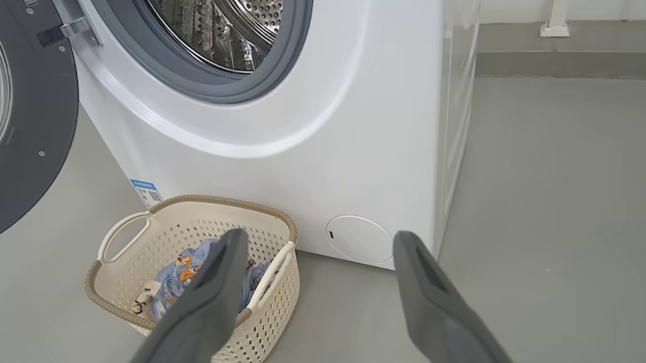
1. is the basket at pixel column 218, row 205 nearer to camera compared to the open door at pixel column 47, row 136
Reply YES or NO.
NO
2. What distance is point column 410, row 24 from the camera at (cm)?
33.3 cm
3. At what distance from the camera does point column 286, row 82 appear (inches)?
17.7 in
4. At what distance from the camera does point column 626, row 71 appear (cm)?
93.0 cm
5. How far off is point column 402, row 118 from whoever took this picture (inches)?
15.6 in
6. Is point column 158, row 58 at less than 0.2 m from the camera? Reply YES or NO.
NO
